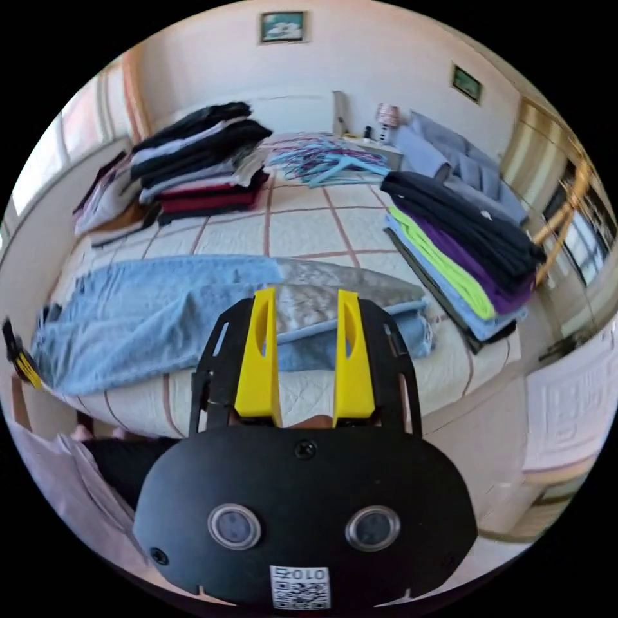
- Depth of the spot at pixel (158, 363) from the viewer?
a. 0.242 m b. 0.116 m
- a
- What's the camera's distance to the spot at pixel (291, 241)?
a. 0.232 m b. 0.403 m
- b
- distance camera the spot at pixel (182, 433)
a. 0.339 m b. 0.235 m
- b
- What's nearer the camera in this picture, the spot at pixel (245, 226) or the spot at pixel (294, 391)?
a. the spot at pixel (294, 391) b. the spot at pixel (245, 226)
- a
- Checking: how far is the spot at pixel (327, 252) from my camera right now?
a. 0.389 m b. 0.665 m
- a
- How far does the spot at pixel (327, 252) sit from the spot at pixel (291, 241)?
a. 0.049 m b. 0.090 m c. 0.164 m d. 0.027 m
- b
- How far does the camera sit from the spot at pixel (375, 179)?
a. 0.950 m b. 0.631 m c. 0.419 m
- b
